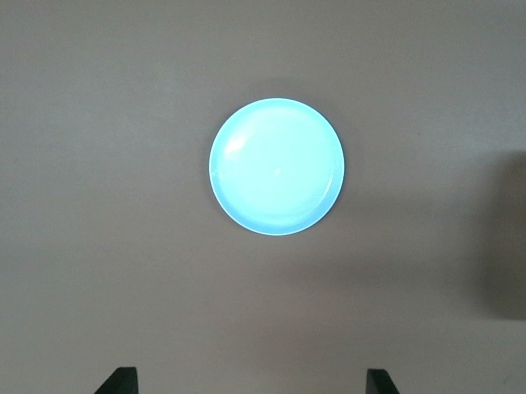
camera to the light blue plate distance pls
That's 54 cm.
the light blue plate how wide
My estimate is 19 cm.
